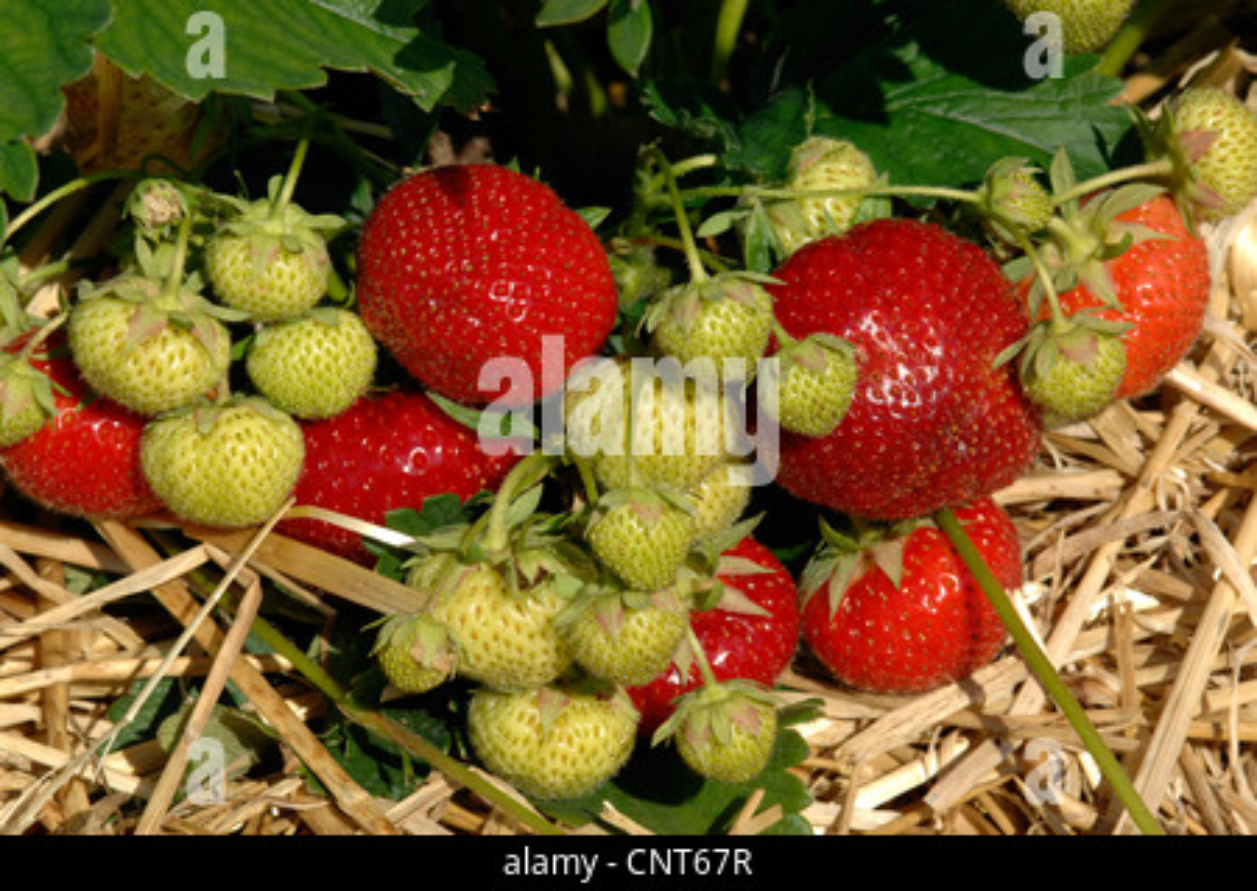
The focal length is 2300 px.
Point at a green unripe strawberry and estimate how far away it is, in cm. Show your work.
Position in the image: (649, 423)
Edge pixels: (565, 409), (736, 437)
Apparent size = sqrt((736 - 565)**2 + (437 - 409)**2) = 173 px
Physical size ~ 2.3 cm
Depth = focal length * physical size / apparent size = 2300 * 2.3 / 173 = 30.6 cm
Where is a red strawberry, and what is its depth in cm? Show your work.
Position in the image: (909, 372)
Edge pixels: (886, 219), (928, 512)
Apparent size = sqrt((928 - 886)**2 + (512 - 219)**2) = 296 px
Physical size ~ 4.1 cm
Depth = focal length * physical size / apparent size = 2300 * 4.1 / 296 = 31.9 cm
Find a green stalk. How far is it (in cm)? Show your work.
Position in the image: (1048, 674)
Edge pixels: (939, 512), (1155, 833)
Apparent size = sqrt((1155 - 939)**2 + (833 - 512)**2) = 387 px
Physical size ~ 5.3 cm
Depth = focal length * physical size / apparent size = 2300 * 5.3 / 387 = 31.5 cm
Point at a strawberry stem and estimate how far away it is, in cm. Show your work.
Position in the image: (378, 719)
Edge pixels: (157, 543), (562, 833)
Apparent size = sqrt((562 - 157)**2 + (833 - 543)**2) = 498 px
Physical size ~ 7.0 cm
Depth = focal length * physical size / apparent size = 2300 * 7.0 / 498 = 32.3 cm
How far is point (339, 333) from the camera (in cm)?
31.6
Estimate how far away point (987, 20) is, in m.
0.35
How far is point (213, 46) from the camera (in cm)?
31.1
